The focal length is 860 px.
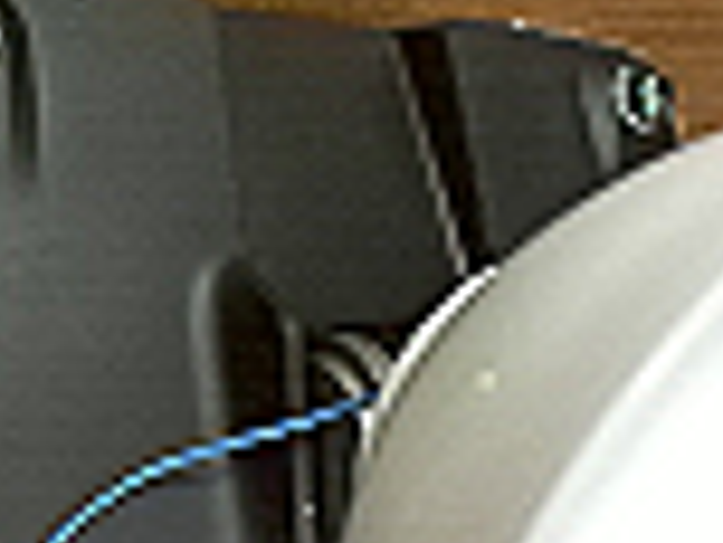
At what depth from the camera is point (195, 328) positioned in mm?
475

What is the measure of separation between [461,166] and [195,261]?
0.243 metres

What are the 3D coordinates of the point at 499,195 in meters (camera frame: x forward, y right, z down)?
(0.652, 0.095, -0.055)

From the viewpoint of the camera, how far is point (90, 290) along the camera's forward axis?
453mm

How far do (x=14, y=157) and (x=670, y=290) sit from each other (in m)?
0.389

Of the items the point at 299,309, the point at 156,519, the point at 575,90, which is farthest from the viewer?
the point at 575,90

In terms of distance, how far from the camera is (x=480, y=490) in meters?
0.159

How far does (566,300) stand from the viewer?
17.0 cm

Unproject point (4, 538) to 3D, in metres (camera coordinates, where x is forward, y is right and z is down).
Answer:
(0.394, -0.171, 0.130)

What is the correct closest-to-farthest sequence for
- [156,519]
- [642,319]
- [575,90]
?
[642,319] < [156,519] < [575,90]

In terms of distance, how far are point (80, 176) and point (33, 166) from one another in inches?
1.07

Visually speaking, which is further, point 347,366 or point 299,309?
point 299,309

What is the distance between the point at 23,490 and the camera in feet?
1.330

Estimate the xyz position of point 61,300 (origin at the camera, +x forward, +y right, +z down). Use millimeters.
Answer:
(444, -160, 15)

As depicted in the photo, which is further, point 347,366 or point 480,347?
point 347,366

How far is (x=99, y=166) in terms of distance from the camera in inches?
18.79

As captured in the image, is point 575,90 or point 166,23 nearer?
point 166,23

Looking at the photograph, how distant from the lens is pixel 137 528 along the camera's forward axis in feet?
1.409

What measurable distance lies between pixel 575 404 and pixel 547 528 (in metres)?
0.021

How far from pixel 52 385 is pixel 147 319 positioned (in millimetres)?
65

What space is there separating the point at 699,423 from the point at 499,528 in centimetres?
4.1

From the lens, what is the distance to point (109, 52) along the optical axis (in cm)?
50.0

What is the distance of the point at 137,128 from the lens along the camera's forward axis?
496 millimetres
